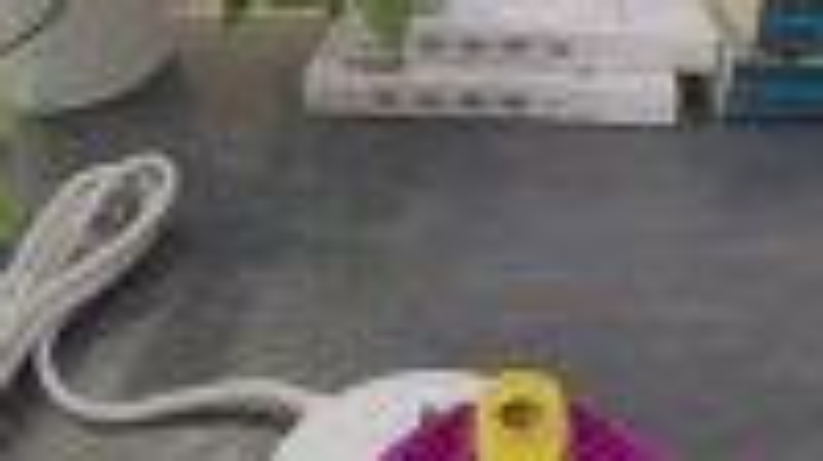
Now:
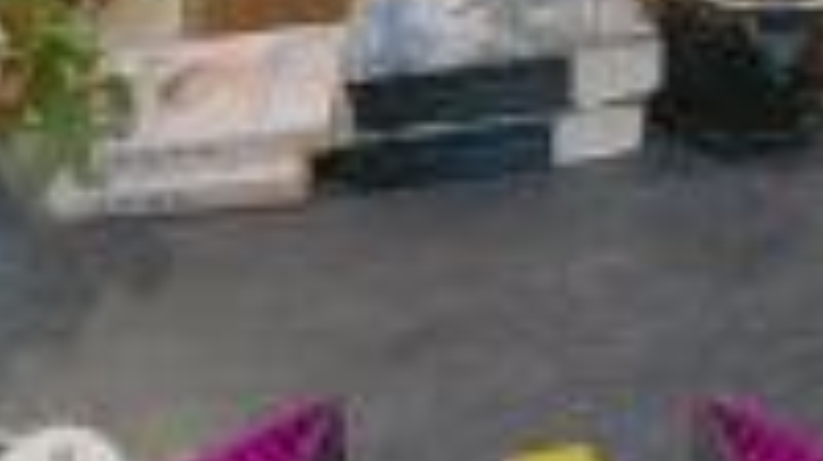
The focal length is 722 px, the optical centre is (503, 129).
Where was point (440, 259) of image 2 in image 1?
out of view
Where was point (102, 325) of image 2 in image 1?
[420, 241]
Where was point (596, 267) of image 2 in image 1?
out of view
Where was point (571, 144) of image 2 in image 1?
out of view
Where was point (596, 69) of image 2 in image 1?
out of view
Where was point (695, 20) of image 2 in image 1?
out of view
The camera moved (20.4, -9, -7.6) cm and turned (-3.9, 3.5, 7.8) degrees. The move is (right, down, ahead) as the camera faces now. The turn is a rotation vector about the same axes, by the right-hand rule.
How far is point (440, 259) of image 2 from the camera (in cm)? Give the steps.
Same point in image 1: out of view, so can't triangulate
Depth: about 43.3 cm
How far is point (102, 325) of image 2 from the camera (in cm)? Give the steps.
Same point in image 1: (420, 241)
Lens distortion: too large to triangulate
Depth: about 39.5 cm
